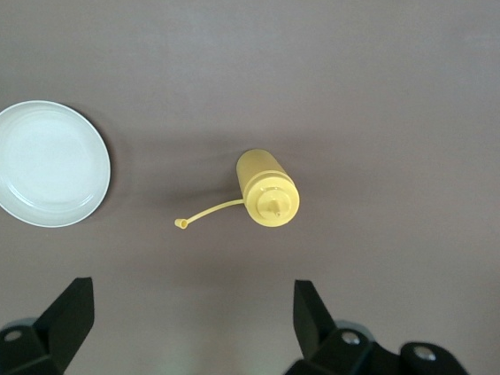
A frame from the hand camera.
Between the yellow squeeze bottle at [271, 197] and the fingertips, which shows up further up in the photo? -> the yellow squeeze bottle at [271, 197]
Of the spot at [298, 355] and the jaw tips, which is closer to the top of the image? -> the jaw tips
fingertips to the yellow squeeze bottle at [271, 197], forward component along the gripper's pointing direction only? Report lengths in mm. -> 220 millimeters
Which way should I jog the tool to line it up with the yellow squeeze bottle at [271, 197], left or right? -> right
